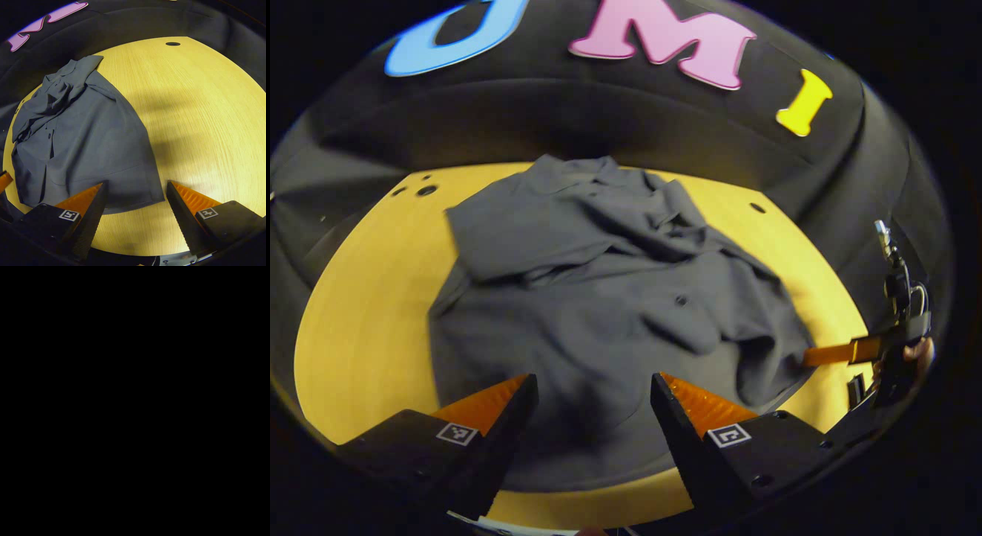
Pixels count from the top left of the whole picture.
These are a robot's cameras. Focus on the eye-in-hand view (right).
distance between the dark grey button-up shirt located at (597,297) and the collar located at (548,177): 34.9 cm
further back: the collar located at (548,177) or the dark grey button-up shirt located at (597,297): the collar
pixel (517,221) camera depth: 24.5 cm
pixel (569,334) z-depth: 20.2 cm
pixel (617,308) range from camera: 21.0 cm
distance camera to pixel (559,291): 23.4 cm
